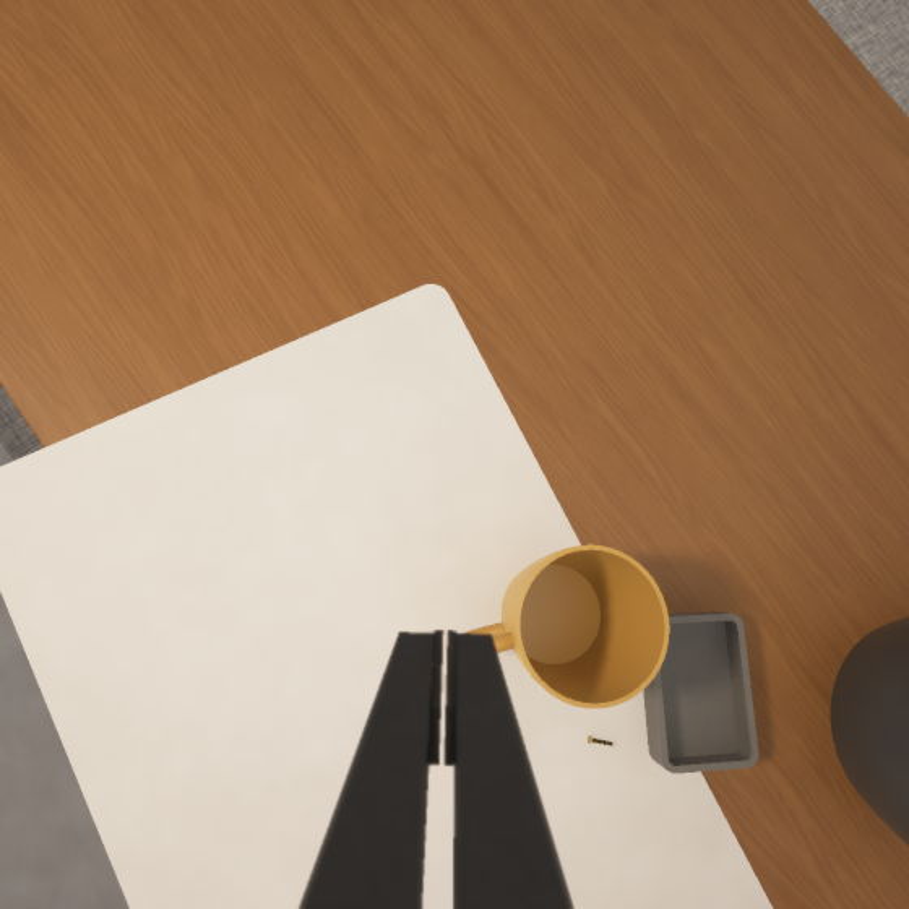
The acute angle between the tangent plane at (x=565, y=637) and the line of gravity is 90°.
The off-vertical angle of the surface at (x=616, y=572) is 5°.
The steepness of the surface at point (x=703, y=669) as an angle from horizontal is 0°.
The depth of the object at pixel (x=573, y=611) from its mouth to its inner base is 3 inches.
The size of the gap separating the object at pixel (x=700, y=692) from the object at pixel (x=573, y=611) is 1 inch.
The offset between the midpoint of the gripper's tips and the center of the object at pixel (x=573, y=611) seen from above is 4 inches.
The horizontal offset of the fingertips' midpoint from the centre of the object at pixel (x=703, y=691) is 9 inches.
